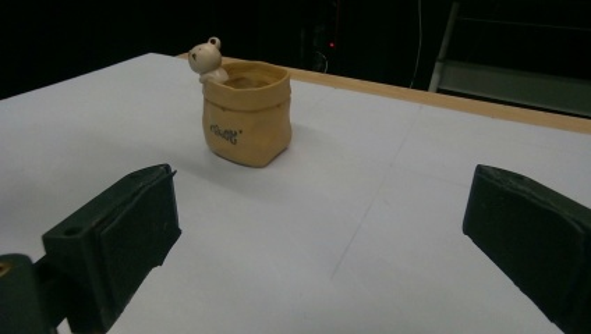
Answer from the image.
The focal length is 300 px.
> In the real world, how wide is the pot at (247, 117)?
7.8 cm
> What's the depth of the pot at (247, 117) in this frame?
24.9 cm
